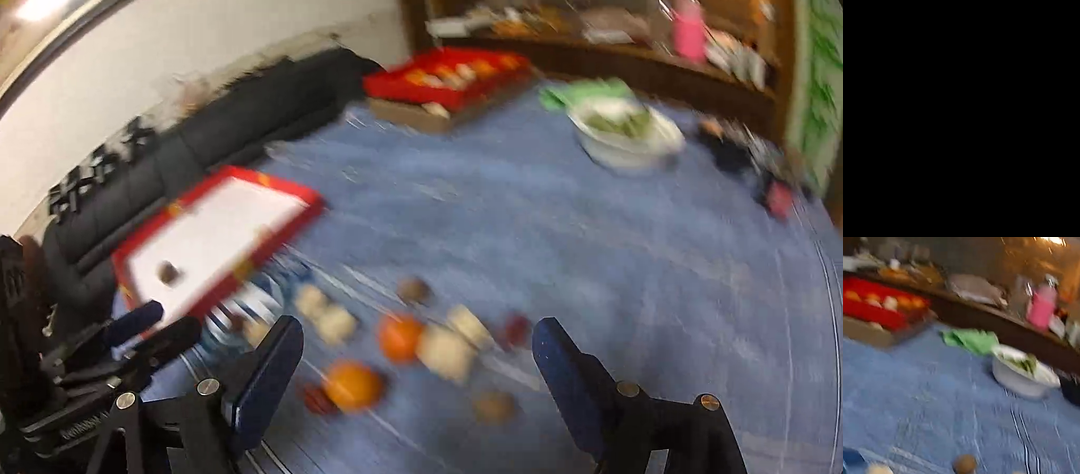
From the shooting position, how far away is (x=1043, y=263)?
107.1cm

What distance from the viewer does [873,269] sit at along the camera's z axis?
1117 mm

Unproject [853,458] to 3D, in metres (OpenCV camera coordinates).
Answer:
(-0.091, 0.086, 0.212)

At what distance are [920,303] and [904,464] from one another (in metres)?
0.527

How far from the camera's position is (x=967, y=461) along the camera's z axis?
0.248 m

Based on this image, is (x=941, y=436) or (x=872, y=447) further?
(x=941, y=436)

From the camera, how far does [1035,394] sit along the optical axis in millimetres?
506

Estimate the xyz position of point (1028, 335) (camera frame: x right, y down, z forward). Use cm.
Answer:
(23.4, -7.9, 95.9)

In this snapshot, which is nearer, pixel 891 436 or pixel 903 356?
pixel 891 436

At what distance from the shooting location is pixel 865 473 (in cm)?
20.6

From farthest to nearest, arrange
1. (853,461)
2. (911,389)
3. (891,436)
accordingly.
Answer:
1. (911,389)
2. (891,436)
3. (853,461)

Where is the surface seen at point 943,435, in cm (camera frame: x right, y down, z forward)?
(-2.0, 8.9, 30.2)

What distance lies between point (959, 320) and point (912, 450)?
30.37 inches

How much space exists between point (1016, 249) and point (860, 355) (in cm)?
89.0

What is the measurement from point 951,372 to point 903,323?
0.439 feet

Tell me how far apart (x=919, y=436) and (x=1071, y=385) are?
1.458ft

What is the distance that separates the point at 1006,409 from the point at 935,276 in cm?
83.7

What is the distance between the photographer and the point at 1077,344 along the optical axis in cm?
93.0

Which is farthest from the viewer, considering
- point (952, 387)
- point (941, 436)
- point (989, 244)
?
point (989, 244)

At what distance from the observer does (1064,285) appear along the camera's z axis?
3.496 ft

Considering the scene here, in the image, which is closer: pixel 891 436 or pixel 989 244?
pixel 891 436

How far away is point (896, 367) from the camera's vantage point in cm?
43.6

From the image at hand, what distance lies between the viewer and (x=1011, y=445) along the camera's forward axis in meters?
0.336
